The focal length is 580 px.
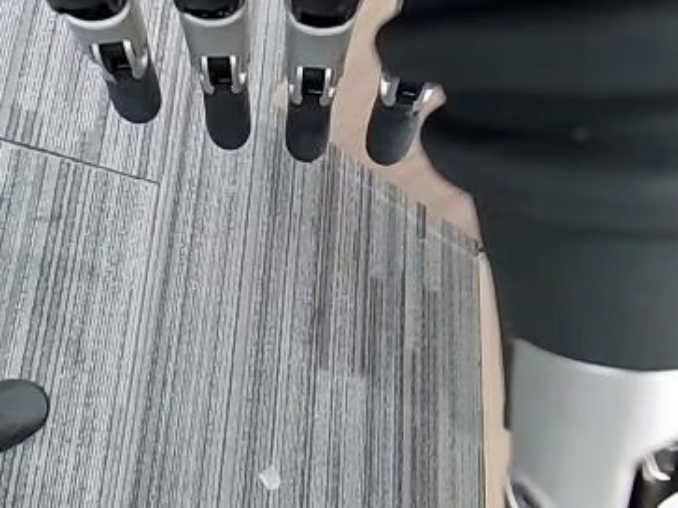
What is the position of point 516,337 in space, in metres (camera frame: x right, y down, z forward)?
(0.021, 0.010, 0.076)

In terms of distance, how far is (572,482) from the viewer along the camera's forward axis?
0.264 feet

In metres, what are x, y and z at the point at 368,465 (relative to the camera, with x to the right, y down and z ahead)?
(0.038, 0.273, 0.756)

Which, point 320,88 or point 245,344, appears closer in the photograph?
point 320,88

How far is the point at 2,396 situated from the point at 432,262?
1.979 ft

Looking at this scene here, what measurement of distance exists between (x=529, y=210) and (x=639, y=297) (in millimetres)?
14

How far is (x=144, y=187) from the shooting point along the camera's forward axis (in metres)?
0.672

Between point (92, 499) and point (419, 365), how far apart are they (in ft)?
1.529

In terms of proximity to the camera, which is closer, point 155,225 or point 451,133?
point 451,133

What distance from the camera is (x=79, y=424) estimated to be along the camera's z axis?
0.570m

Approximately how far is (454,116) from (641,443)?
4.4 centimetres

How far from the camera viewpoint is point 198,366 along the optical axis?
2.157 ft

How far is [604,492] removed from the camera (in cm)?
7.9

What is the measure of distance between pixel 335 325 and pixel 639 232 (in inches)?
28.66

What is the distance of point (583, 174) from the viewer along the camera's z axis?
58 millimetres

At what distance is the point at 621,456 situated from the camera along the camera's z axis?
75mm

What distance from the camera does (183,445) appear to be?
62.7 centimetres

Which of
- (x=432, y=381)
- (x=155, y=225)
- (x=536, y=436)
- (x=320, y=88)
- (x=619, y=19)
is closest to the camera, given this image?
(x=619, y=19)

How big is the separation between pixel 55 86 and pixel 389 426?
58.3cm

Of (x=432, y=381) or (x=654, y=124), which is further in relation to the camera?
(x=432, y=381)

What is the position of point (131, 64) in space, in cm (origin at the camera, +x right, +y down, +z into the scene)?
(-5.1, -4.7, 14.4)

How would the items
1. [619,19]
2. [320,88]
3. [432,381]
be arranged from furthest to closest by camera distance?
[432,381] > [320,88] > [619,19]

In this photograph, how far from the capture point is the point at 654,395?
0.224 ft
